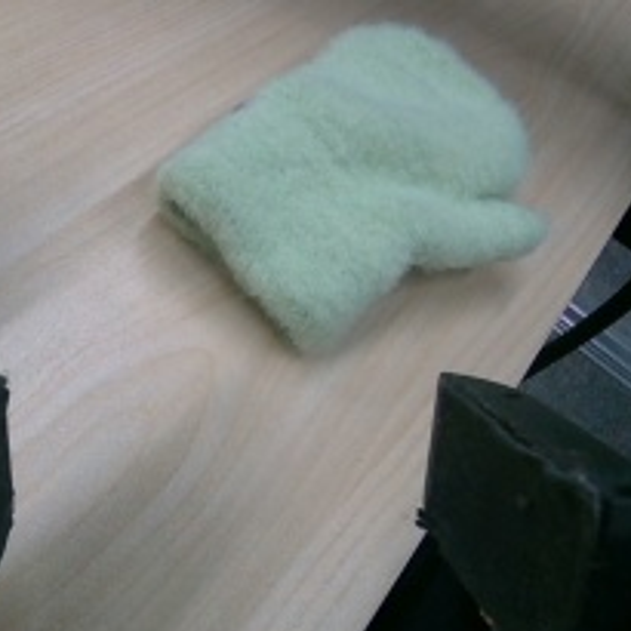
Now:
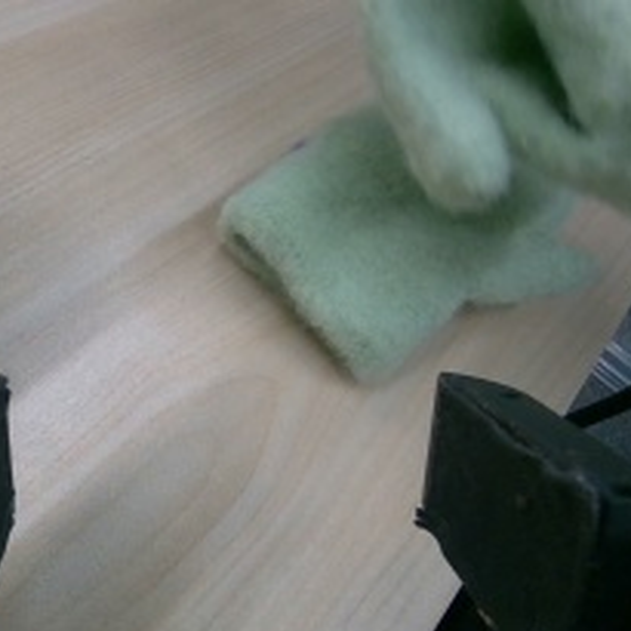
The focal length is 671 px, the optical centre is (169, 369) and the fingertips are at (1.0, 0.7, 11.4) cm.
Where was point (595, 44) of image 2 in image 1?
out of view
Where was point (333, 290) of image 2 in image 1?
[272, 258]
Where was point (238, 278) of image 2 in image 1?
[176, 248]
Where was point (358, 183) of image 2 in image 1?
[298, 144]
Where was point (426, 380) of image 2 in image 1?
[374, 350]
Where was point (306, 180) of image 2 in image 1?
[243, 142]
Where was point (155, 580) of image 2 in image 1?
[80, 567]
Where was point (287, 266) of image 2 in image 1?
[223, 233]
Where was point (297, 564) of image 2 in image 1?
[233, 545]
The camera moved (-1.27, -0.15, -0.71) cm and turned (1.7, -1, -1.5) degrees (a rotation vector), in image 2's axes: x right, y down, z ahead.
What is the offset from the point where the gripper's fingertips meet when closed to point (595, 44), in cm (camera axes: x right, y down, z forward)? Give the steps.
Match in image 1: out of view, so can't triangulate
Estimated depth ≈ 12.0 cm
Right of the camera = (x − centre x) × depth / focal length = (595 − 169) × 12.0 / 671 = 7.6 cm
Down from the camera = (y − centre y) × depth / focal length = (44 − 369) × 12.0 / 671 = -5.8 cm
Offset = (right, down, depth) − fingertips = (7.6, -5.8, 12.0) − (1.0, 0.7, 11.4) = (6.6, -6.5, 0.6) cm
Is that point where the fingertips would close? no
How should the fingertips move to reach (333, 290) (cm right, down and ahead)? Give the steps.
Match in image 1: (272, 258)
Lens distortion: small
Without the rotation = (272, 258) rotated by (-1.7, 1, 1.5) degrees = (286, 281)
Disparity in x = 286 − 333 = -47 px
Pixels from centre = 286 − 169 = 117 px
Depth = (focal length × move right − pixels from centre × move ahead) / disparity = (671 × (-1.27) − 117 × (-0.71)) / (-47) = (-852.17 − (-83.07)) / (-47) = -769.1 / (-47) = 16.4 cm
Right of the camera = (x − centre x) × depth / focal length = (333 − 169) × 16.4 / 671 = 4.0 cm
Down from the camera = (y − centre y) × depth / focal length = (290 − 369) × 16.4 / 671 = -1.9 cm
Offset = (right, down, depth) − fingertips = (4.0, -1.9, 16.4) − (1.0, 0.7, 11.4) = (3.0, -2.6, 5.0) cm
Is that point where the fingertips would close? no
